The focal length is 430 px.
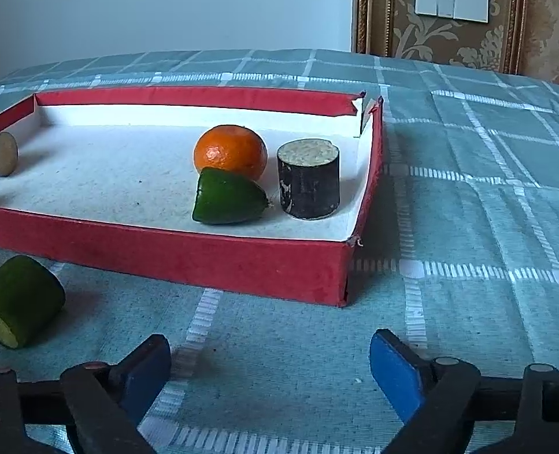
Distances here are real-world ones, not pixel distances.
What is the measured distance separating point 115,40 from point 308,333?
856 mm

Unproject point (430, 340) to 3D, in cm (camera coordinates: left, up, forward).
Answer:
(-6.3, -4.7, 16.8)

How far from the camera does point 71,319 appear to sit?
0.18 metres

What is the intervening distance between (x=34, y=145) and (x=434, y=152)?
0.34 metres

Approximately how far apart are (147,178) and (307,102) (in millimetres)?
135

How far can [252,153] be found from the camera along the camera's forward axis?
0.25m

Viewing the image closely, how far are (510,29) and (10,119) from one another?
0.96 meters

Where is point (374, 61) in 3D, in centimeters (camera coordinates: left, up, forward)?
(-13.3, 23.1, 56.5)

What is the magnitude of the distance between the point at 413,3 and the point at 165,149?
0.69 m

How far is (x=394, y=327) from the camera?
0.577 feet

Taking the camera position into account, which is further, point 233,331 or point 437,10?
point 437,10

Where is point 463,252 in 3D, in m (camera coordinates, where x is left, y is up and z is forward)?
(-0.098, -0.013, 0.217)

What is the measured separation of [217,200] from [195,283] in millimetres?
50

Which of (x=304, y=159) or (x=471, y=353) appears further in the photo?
(x=304, y=159)

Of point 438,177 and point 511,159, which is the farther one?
point 511,159

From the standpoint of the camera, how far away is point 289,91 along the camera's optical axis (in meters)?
0.33

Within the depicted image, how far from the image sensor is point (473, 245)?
222mm

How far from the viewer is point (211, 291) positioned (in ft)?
0.64

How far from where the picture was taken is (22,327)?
153 mm

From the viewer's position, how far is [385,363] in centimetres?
11.9

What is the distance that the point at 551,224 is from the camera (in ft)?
0.79

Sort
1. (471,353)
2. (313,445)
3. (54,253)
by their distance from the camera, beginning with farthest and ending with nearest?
(54,253)
(471,353)
(313,445)

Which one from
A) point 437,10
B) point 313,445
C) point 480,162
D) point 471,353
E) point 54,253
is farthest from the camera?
point 437,10
